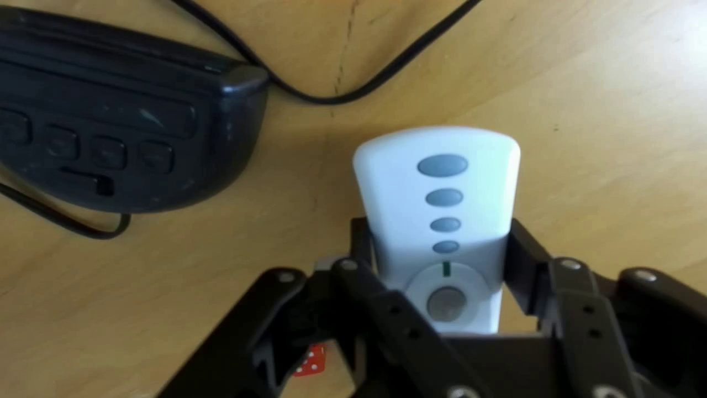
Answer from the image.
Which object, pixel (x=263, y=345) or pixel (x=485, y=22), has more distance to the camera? pixel (x=485, y=22)
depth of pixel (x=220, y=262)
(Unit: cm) 19.6cm
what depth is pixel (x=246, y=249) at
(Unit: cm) 19.5cm
